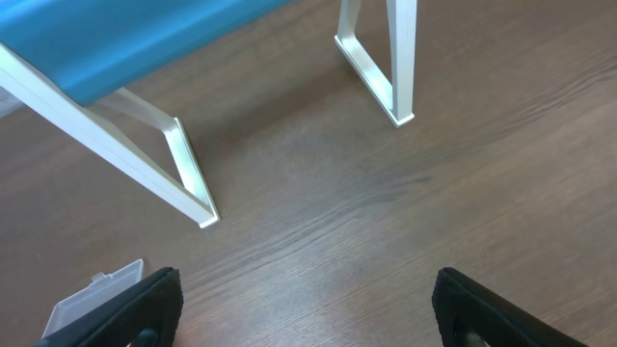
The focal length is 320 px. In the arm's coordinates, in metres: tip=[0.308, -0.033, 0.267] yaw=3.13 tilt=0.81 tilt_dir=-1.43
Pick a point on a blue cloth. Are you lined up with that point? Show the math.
Blue cloth: pixel (94, 42)
Going straight down, the gripper lands at: (346, 274)
Gap right in the image ~ -0.154 m
Gap up in the image ~ 0.141 m
Image right, in the arm's axes = (cos(yaw), sin(yaw)) = (cos(3.13), sin(3.13)) = (-1.000, 0.012)
Image up, in the arm's axes = (-sin(yaw), cos(yaw)) = (-0.012, -1.000)
Move = gap right * image right + gap up * image up = -0.154 * (-1.000, 0.012) + 0.141 * (-0.012, -1.000) = (0.152, -0.143) m
Target = tip + move = (0.308, -0.033) + (0.152, -0.143) = (0.460, -0.176) m
Length of the move = sqrt(0.152**2 + (-0.143)**2) = 0.209 m
Lined up (within 0.02 m)? 0.209 >= 0.02, so no
